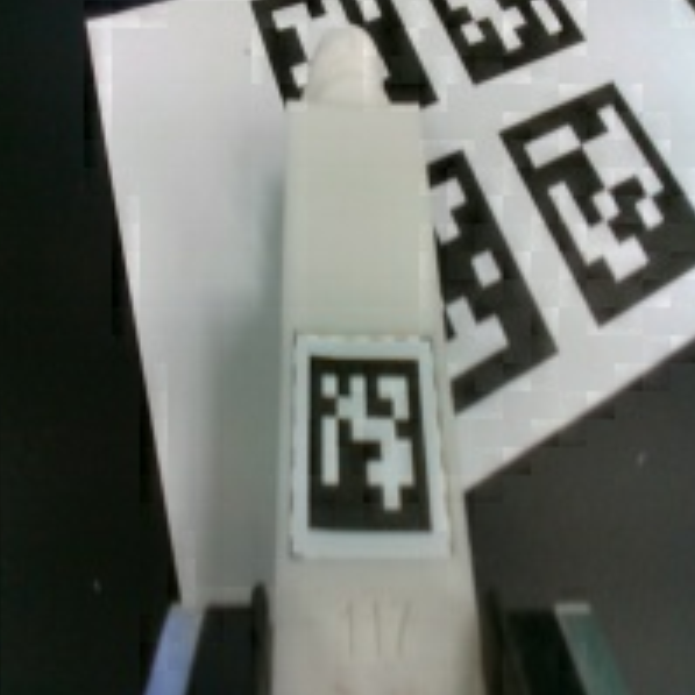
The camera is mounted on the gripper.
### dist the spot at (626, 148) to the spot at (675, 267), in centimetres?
Approximately 2.9 cm.

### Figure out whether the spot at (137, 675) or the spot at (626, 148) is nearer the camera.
The spot at (137, 675).

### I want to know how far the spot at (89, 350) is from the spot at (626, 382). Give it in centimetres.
Approximately 13.4 cm.

